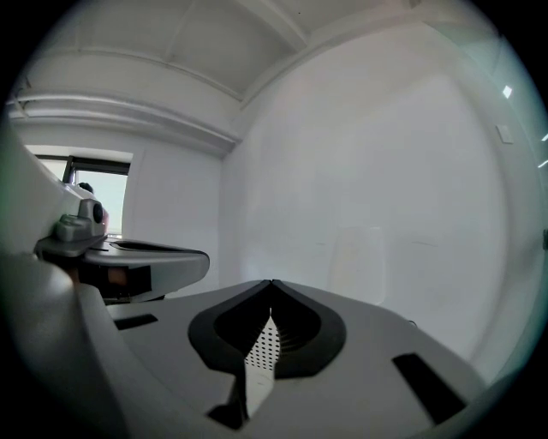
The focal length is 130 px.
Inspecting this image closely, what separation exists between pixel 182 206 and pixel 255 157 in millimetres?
990

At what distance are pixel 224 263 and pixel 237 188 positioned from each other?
2.825 feet

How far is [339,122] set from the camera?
57.4 cm

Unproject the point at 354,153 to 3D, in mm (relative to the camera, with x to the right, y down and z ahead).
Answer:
(386, -316, 534)

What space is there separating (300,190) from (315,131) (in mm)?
379

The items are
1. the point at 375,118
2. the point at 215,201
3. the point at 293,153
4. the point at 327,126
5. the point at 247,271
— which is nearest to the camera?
the point at 375,118

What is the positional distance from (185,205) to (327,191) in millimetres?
1468

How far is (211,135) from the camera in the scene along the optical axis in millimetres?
1211

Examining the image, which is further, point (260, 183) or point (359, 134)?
point (260, 183)

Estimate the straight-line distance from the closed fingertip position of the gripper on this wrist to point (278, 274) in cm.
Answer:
78.7

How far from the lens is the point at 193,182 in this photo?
1.391 m

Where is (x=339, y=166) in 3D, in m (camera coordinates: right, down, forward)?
(0.326, -0.257, 0.586)

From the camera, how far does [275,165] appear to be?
900 millimetres

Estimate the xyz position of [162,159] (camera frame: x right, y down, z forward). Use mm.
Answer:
(-1272, -667, 1117)

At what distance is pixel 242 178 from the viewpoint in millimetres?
1203

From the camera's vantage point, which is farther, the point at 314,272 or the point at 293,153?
the point at 293,153

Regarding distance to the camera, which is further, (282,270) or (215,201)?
(215,201)

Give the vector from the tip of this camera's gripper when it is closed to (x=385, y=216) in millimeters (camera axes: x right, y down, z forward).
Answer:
(469, -59, 335)

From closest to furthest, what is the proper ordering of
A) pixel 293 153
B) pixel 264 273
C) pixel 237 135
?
pixel 293 153 < pixel 264 273 < pixel 237 135

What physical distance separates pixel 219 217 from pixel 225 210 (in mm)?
188

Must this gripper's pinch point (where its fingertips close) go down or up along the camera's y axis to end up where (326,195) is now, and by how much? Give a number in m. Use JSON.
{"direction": "up", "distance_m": 0.166}

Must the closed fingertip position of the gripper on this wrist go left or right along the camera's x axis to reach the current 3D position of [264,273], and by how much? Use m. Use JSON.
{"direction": "left", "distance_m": 0.071}

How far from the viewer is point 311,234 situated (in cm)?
68.1

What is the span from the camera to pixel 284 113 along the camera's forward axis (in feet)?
2.824

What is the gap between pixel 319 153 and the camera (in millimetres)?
661

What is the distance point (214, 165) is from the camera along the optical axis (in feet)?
5.157

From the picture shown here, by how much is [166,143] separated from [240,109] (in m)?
1.288
